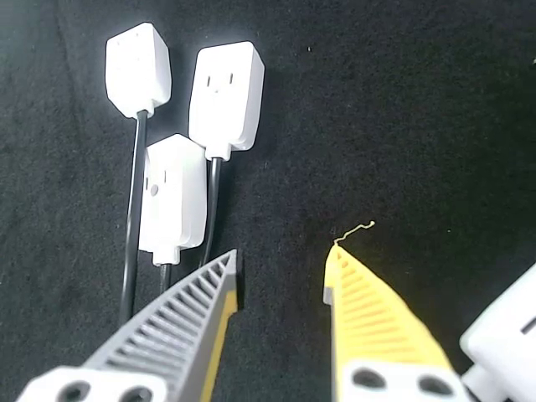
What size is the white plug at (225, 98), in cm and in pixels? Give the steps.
Physical size ≈ 5.4 cm
Endpoints: (219, 157), (232, 44)
Size in the image = √((232 − 219)² + (157 − 44)²) = 114 px
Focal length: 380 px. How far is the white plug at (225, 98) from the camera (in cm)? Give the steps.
Depth = focal length × physical size / size in the image = 380 × 5.4 / 114 = 18.0 cm
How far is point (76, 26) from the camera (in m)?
0.247
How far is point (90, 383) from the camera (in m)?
0.070
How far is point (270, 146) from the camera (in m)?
0.179
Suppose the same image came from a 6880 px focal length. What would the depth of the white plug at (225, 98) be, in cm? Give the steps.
Depth = focal length × physical size / size in the image = 6880 × 5.4 / 114 = 325.9 cm
